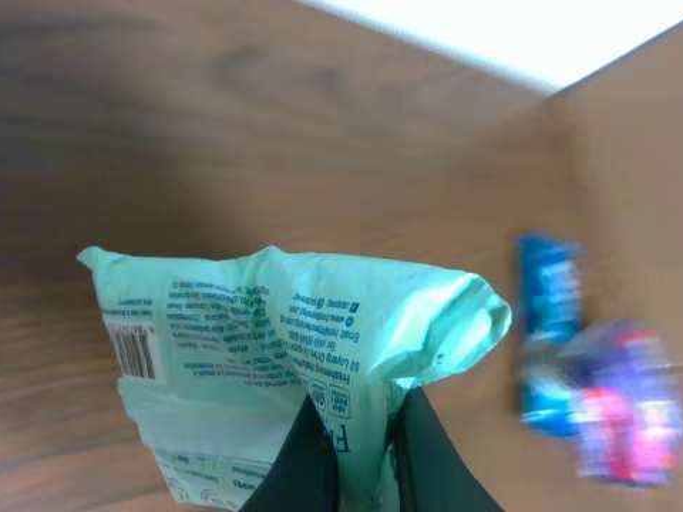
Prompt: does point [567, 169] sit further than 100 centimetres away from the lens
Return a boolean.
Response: false

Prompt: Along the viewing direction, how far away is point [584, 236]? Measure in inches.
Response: about 22.7 inches

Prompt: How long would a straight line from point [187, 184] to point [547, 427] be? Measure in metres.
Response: about 0.360 metres

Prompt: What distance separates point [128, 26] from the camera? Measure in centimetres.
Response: about 27.9 centimetres

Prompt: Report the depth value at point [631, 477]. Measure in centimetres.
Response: about 41.2 centimetres

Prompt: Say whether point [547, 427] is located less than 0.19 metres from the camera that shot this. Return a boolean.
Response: false

